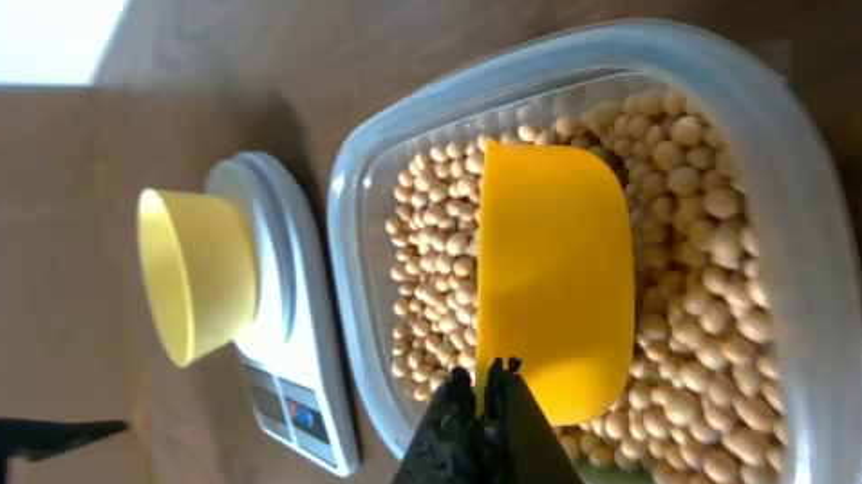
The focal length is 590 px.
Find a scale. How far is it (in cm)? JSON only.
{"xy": [286, 345], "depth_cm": 39.5}
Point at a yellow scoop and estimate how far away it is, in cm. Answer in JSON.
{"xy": [555, 262], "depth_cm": 11.9}
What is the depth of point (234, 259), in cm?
36.6
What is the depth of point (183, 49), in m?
0.566
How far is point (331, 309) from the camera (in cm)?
38.0
